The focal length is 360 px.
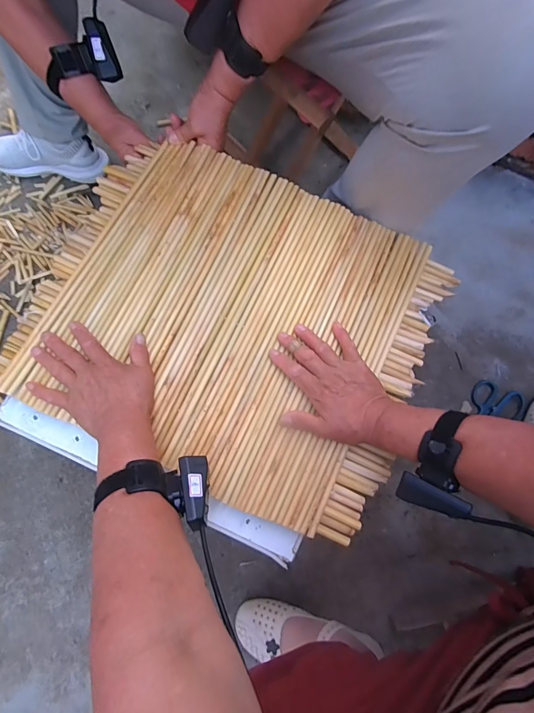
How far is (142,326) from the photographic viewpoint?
48.0 cm

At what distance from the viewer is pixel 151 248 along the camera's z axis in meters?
0.516

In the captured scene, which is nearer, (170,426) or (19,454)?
(170,426)

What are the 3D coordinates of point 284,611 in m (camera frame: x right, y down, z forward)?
(0.028, 0.415, 0.558)

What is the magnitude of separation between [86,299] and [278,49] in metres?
0.395

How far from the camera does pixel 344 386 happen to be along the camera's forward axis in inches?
16.79

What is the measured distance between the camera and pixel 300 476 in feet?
1.391

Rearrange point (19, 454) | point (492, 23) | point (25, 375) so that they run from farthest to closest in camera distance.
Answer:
1. point (19, 454)
2. point (25, 375)
3. point (492, 23)

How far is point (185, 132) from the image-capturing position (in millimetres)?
566

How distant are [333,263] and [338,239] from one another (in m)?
0.041

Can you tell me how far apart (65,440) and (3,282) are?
0.519m

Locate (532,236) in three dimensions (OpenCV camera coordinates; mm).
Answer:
(623, -278, 856)

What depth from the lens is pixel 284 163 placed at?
864 millimetres

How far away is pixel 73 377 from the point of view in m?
0.440

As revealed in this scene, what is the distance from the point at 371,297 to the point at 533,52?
0.872ft

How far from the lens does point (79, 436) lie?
458 millimetres

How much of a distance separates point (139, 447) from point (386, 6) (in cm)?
54.4

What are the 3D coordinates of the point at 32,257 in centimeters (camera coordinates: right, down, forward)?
(-50.3, -20.9, 80.6)

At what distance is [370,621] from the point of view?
583 millimetres

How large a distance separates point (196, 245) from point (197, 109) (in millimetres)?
196

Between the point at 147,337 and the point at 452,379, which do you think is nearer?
the point at 147,337

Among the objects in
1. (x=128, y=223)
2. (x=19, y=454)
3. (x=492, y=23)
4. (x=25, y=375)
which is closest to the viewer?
(x=492, y=23)
